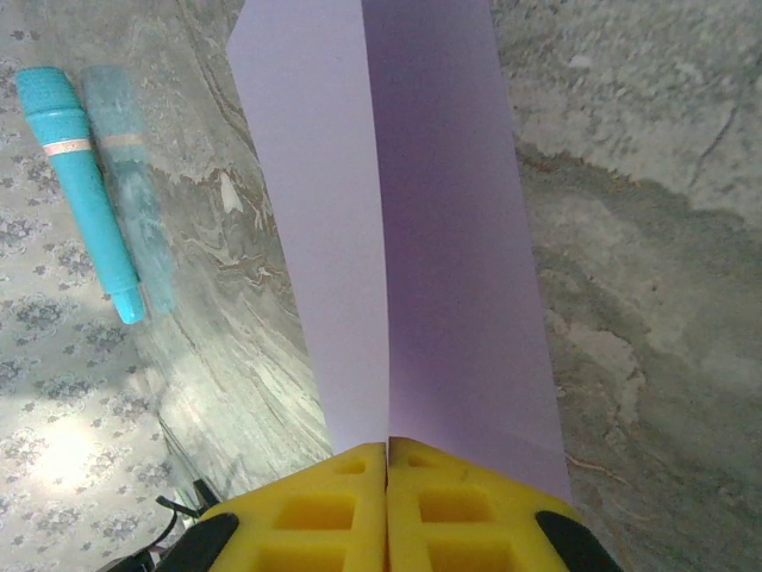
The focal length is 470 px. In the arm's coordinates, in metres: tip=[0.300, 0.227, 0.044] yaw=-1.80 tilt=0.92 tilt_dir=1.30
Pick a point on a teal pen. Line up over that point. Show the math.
Teal pen: pixel (56, 118)
Where the gripper would land: (470, 414)
Error right in the picture ≈ -0.443 m
Error up in the picture ≈ 0.051 m
Picture right, in the arm's axes = (cos(yaw), sin(yaw)) = (cos(-1.80), sin(-1.80)) = (-0.227, -0.974)
Picture up, in the arm's axes = (-sin(yaw), cos(yaw)) = (0.974, -0.227)
Move = error right × picture right + error up × picture up = -0.443 × (-0.227, -0.974) + 0.051 × (0.974, -0.227) = (0.150, 0.420) m
New position = tip + move = (0.300, 0.227) + (0.150, 0.420) = (0.450, 0.647) m
Distance to move = √(0.150² + 0.420²) = 0.446 m
Lined up already (within 0.02 m)? 0.446 ≥ 0.02, so no
